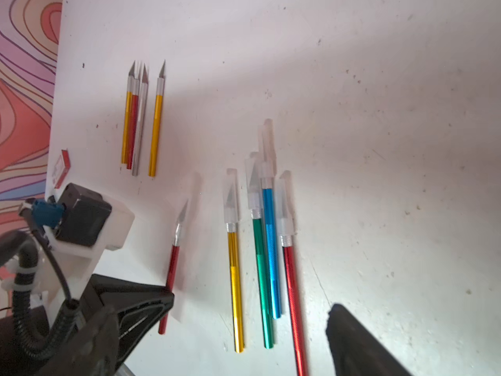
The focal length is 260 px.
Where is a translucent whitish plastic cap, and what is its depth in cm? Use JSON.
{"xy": [285, 226], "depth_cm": 20.2}
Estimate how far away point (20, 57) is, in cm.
59.6
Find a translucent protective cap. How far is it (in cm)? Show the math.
Position in the image: (230, 180)
Edges: (229, 169), (231, 224)
Size in the image = √((231 - 229)² + (224 - 169)²) = 55 px
Actual size ≈ 4.8 cm
Distance = focal length × actual size / size in the image = 260 × 4.8 / 55 = 22.7 cm
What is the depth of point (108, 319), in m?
0.081
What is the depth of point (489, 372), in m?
0.133
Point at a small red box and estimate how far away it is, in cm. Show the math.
Position in the image: (63, 164)
Edges: (54, 183), (68, 153)
Size in the image = √((68 - 54)² + (183 - 153)²) = 33 px
Actual size ≈ 6.5 cm
Distance = focal length × actual size / size in the image = 260 × 6.5 / 33 = 51.2 cm
